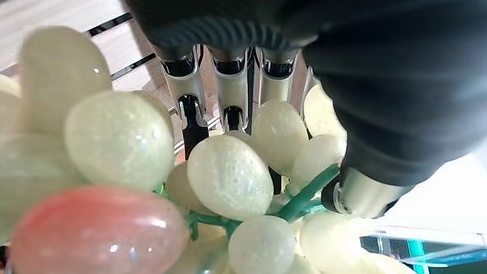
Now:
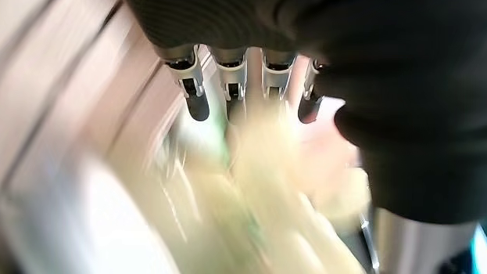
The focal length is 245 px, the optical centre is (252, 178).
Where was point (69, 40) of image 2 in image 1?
[107, 54]
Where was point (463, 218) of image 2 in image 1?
on the gripper
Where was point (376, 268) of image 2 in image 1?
on the gripper
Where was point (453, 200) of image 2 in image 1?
on the gripper
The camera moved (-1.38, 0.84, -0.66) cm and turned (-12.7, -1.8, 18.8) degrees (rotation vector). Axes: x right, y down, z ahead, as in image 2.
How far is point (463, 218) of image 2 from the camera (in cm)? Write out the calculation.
In image 1: it moves with the camera, so can't triangulate
Estimated depth ≈ 6.6 cm
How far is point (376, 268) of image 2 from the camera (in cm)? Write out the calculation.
In image 1: it moves with the camera, so can't triangulate
Estimated depth ≈ 9.4 cm
